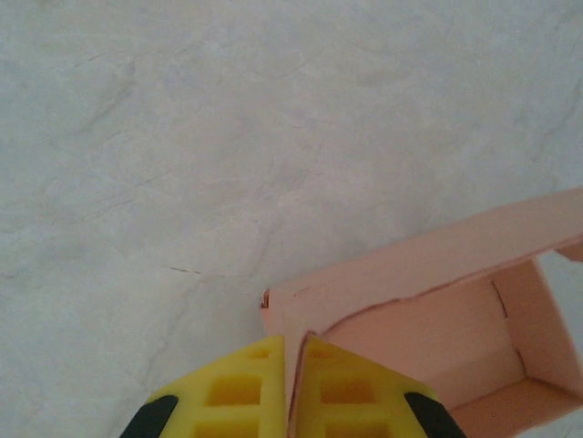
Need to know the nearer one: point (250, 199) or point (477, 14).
Going with point (250, 199).
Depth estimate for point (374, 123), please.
Maybe 0.255 meters.
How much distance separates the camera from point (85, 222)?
Approximately 0.210 meters.
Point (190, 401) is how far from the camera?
About 0.062 meters from the camera.
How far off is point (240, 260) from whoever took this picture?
Estimated at 0.221 meters.
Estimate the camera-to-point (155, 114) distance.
Around 0.230 meters.
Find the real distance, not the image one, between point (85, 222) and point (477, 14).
Somewhere around 0.334 meters.
